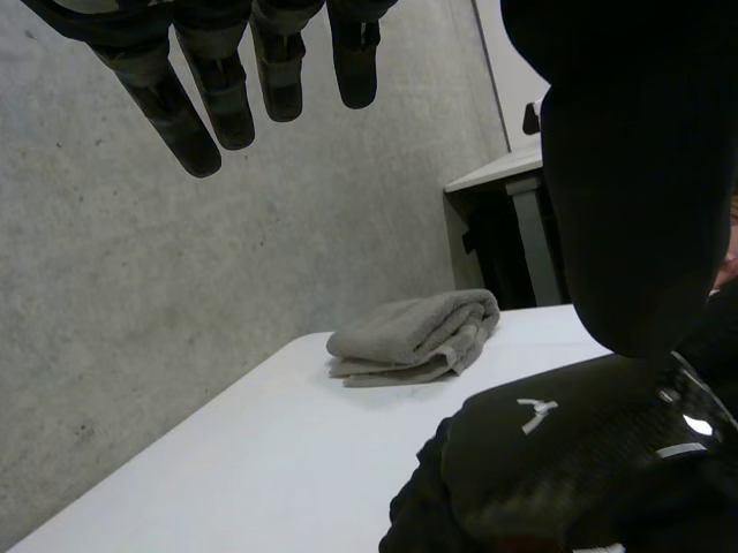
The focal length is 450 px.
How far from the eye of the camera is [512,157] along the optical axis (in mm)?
1943

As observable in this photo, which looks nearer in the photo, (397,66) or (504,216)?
(397,66)

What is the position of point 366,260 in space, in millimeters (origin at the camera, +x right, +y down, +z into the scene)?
(-11, -52, 1221)

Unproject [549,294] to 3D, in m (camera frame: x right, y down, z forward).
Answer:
(0.658, 0.052, 1.657)

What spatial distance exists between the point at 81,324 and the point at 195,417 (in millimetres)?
226

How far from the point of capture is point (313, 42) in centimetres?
111.9

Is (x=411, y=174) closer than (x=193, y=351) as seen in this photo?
No

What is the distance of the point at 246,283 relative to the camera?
2.861 ft

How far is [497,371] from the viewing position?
0.55m

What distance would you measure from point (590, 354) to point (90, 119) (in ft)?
2.47

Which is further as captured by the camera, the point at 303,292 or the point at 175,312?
the point at 303,292

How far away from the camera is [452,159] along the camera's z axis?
178.0cm

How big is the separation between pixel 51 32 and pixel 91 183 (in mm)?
213

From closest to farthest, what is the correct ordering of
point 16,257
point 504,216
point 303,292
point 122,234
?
point 16,257 → point 122,234 → point 303,292 → point 504,216

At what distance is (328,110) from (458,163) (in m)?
0.83

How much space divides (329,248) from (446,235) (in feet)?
2.27

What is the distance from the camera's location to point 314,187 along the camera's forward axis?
3.512ft

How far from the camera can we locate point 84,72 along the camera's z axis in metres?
0.66

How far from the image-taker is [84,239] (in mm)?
638

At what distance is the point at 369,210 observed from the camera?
1.26 m

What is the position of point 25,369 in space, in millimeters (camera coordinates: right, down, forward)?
(-434, 112, 566)

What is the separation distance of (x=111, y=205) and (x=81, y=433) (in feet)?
1.07

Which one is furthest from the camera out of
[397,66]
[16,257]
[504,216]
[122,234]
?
[504,216]
